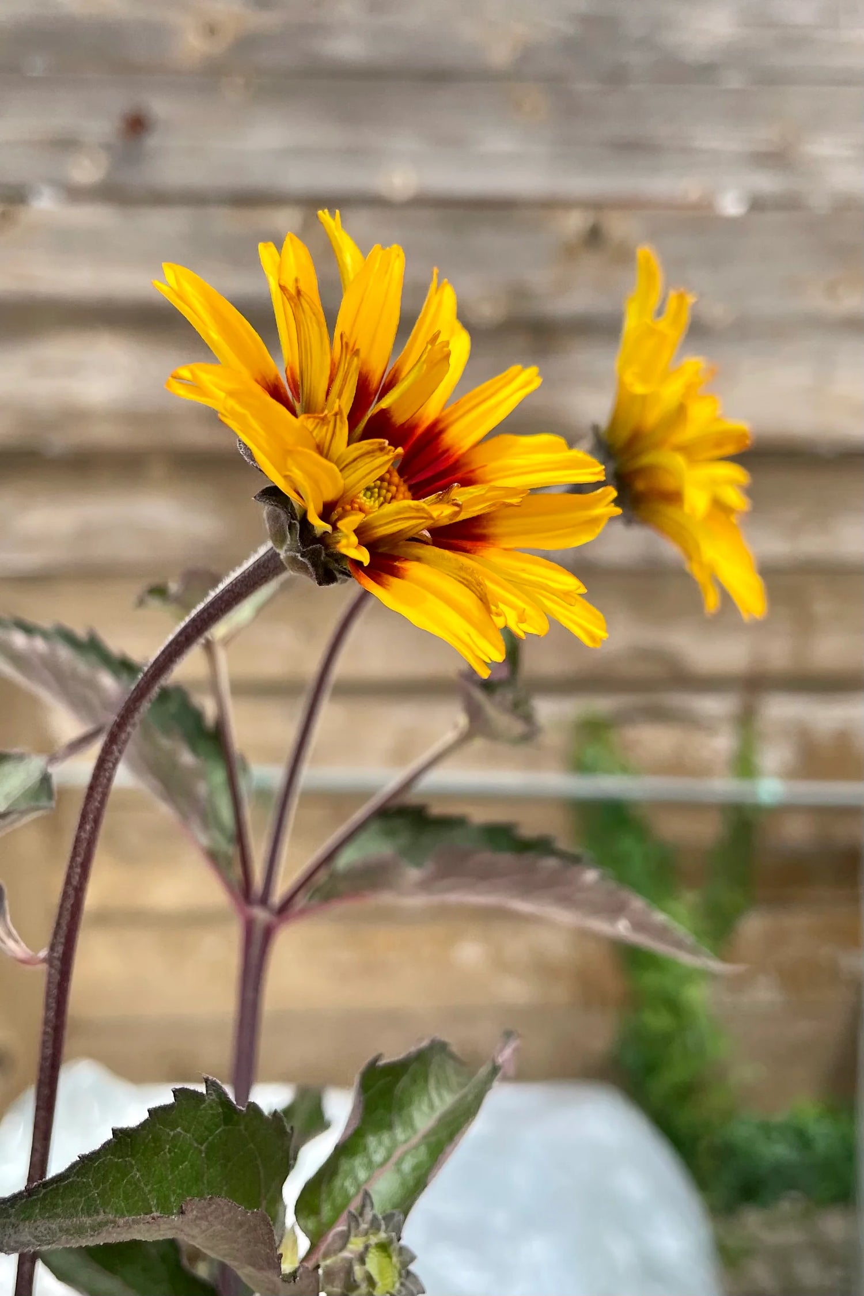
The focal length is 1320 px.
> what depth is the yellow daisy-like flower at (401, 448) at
6.9 inches.
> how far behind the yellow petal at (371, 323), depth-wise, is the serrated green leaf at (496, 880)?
2.2 inches.
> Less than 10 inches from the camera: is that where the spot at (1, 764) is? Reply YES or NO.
YES.
